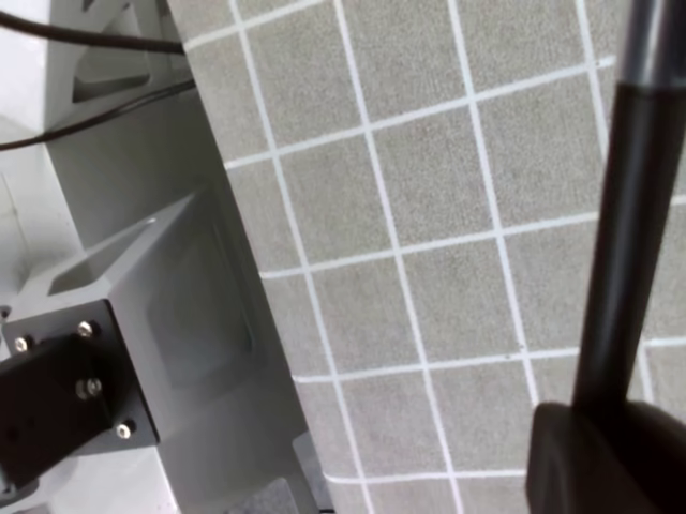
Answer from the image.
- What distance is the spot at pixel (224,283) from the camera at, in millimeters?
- roughly 502 mm
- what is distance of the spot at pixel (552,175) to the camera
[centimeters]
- roughly 21.4 cm
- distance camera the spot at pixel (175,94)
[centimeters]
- roughly 51.1 cm
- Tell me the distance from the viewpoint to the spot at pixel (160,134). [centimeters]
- roughly 50.0 cm
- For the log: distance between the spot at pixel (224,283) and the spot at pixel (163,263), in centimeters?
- roughly 12.3 cm
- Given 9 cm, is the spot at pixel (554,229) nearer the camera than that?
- no
